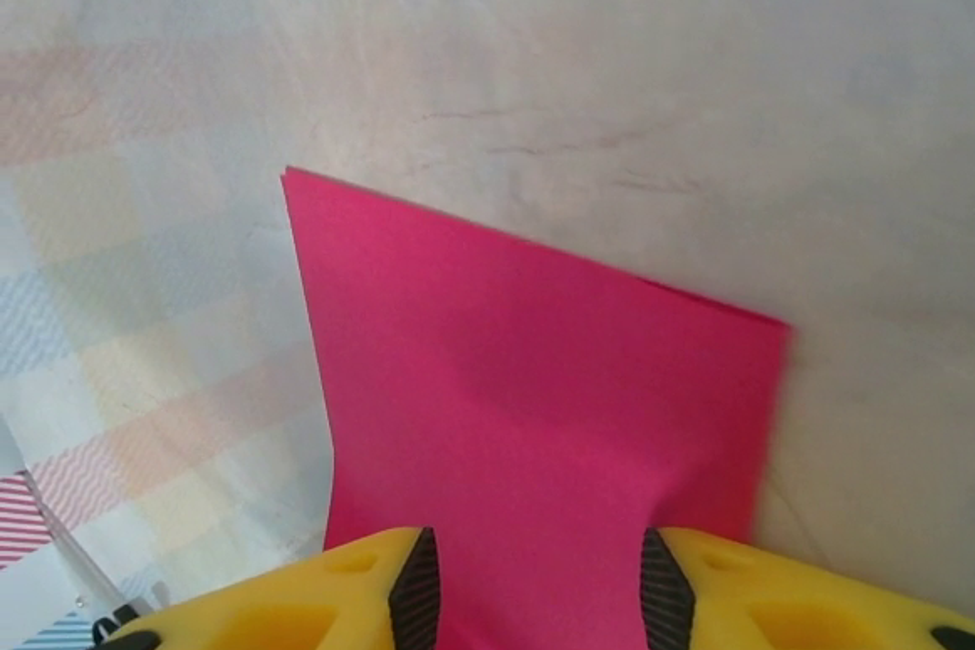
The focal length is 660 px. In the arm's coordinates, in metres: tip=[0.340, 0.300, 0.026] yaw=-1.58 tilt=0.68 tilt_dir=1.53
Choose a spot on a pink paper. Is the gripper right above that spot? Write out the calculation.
Pink paper: pixel (539, 402)
Where the gripper would land: (590, 511)
Offset right in the picture ≈ -0.009 m
Offset up in the picture ≈ 0.016 m
Picture right, in the arm's axes = (cos(yaw), sin(yaw)) = (cos(-1.58), sin(-1.58)) = (-0.009, -1.000)
Picture up, in the arm's axes = (-sin(yaw), cos(yaw)) = (1.000, -0.009)
Move = offset right · picture right + offset up · picture up = -0.009 · (-0.009, -1.000) + 0.016 · (1.000, -0.009) = (0.016, 0.009) m
Goal = tip + move = (0.340, 0.300) + (0.016, 0.009) = (0.356, 0.309) m
Length of the move = √(0.016² + 0.009²) = 0.018 m
Lined up (within 0.02 m)? 0.018 < 0.02, so yes
